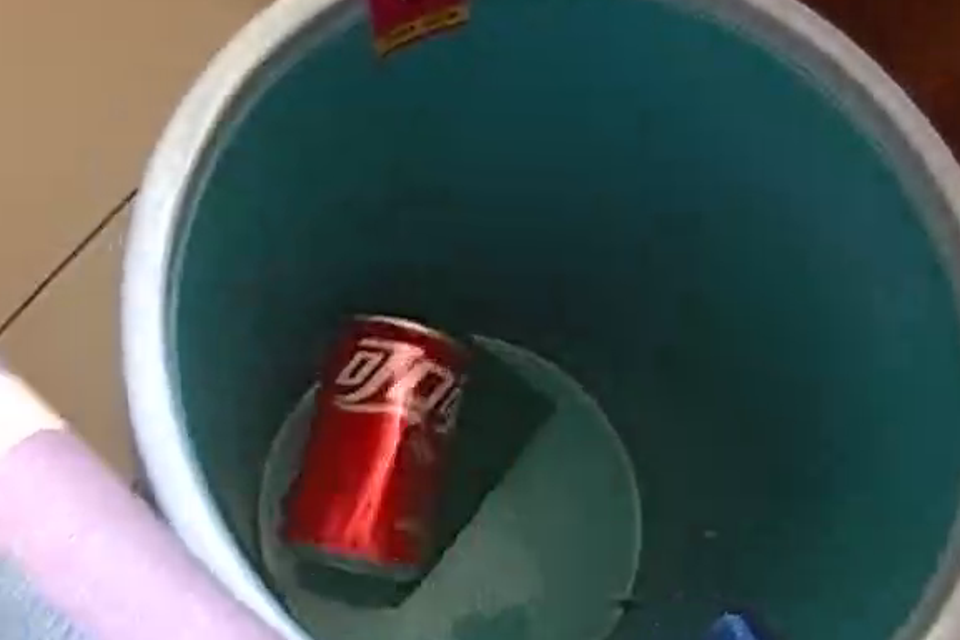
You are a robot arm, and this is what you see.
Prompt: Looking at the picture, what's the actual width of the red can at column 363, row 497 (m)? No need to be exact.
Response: 0.05

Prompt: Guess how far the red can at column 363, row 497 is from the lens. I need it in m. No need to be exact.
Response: 0.38

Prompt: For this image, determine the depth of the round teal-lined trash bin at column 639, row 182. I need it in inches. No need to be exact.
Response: 14

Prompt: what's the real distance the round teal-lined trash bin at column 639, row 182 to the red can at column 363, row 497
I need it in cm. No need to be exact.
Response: 15

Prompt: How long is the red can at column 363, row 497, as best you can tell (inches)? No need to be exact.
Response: 4

